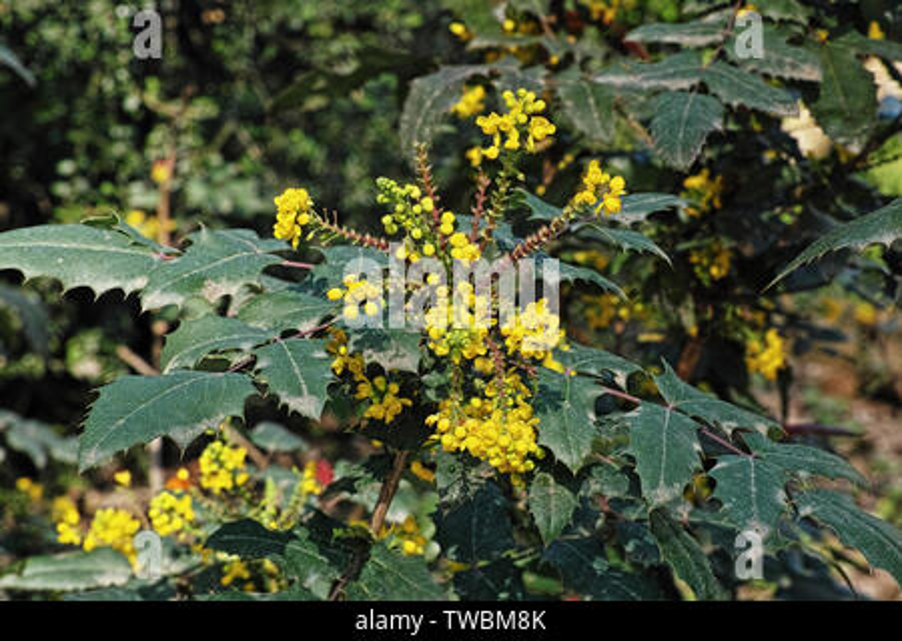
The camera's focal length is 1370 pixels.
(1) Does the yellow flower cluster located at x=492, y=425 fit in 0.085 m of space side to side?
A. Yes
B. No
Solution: A.
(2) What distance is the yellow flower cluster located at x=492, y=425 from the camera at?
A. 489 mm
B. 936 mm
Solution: A.
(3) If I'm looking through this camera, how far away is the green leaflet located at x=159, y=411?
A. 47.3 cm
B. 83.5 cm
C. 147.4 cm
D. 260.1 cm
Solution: A.
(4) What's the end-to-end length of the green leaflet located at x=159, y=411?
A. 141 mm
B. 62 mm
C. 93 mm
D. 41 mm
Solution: B.
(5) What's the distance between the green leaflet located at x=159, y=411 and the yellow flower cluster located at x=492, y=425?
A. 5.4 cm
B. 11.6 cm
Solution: B.
